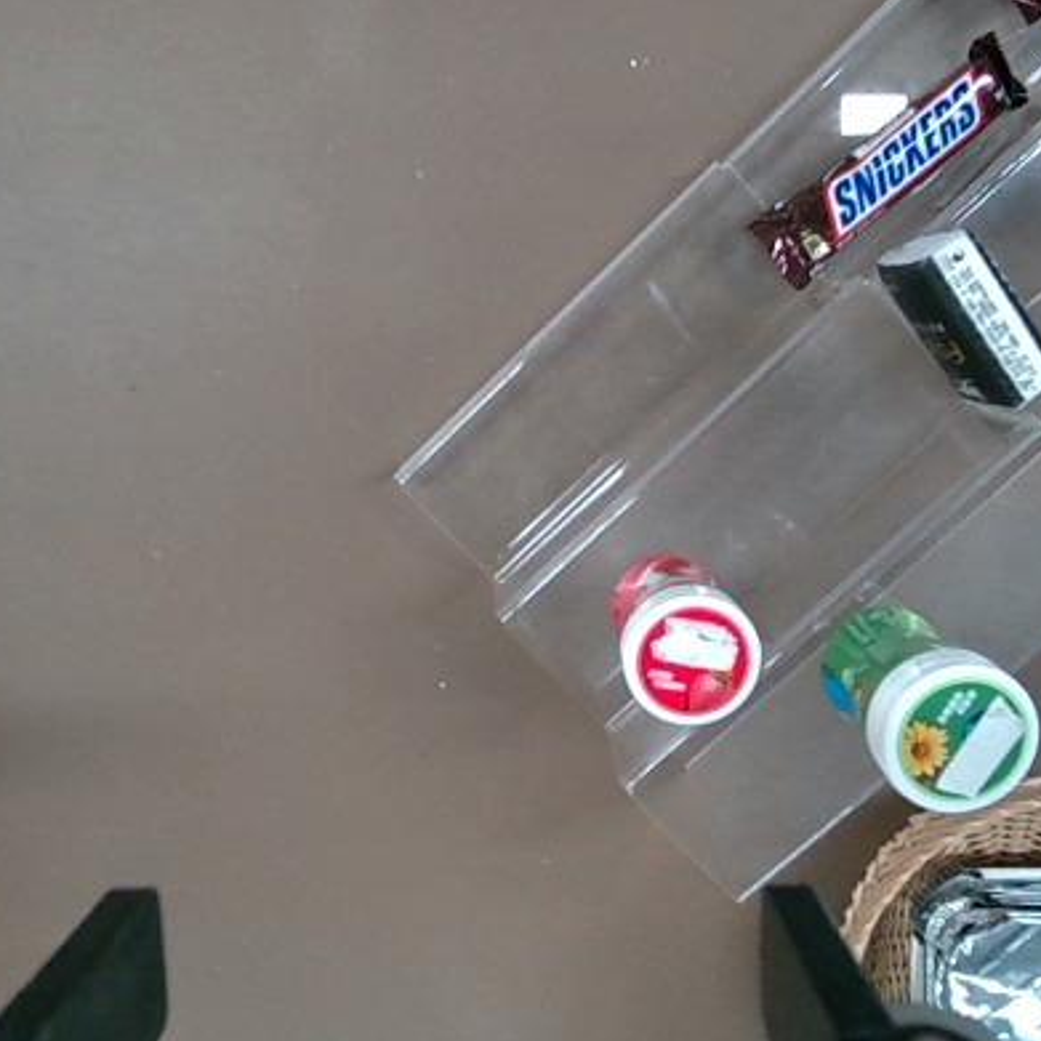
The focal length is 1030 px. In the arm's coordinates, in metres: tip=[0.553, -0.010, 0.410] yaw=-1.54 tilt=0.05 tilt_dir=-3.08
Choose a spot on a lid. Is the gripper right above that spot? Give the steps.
Lid: at (688, 640)
Where the gripper would land: (516, 504)
Offset right in the picture: about 0.069 m
Offset up in the picture: about -0.030 m
Picture right, in the arm's axes = (cos(yaw), sin(yaw)) = (cos(-1.54), sin(-1.54)) = (0.031, -1.000)
Picture up, in the arm's axes = (-sin(yaw), cos(yaw)) = (1.000, 0.031)
Move = offset right * picture right + offset up * picture up = 0.069 * (0.031, -1.000) + (-0.030) * (1.000, 0.031) = (-0.028, -0.070) m
New position = tip + move = (0.553, -0.010) + (-0.028, -0.070) = (0.525, -0.080) m
Distance to move = sqrt((-0.028)^2 + (-0.070)^2) = 0.075 m
Lined up (within 0.02 m)? 0.075 >= 0.02, so no
